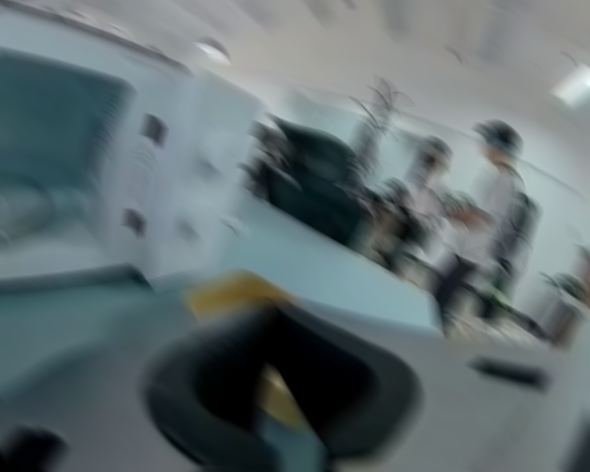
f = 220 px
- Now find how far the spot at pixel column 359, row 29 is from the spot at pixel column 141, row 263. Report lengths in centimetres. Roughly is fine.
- 525 cm
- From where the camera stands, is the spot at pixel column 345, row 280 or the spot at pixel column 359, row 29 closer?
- the spot at pixel column 345, row 280
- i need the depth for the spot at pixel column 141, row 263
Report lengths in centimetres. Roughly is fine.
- 24 cm
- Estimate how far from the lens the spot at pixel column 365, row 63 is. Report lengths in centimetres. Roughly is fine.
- 349 cm
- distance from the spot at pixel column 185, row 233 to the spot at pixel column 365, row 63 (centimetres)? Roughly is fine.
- 483 cm
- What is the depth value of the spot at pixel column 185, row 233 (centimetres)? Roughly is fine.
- 24 cm
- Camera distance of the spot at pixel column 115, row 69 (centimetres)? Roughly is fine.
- 12 cm
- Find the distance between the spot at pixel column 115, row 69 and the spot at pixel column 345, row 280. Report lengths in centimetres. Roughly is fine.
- 52 cm
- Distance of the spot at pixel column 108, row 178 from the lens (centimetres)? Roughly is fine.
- 18 cm
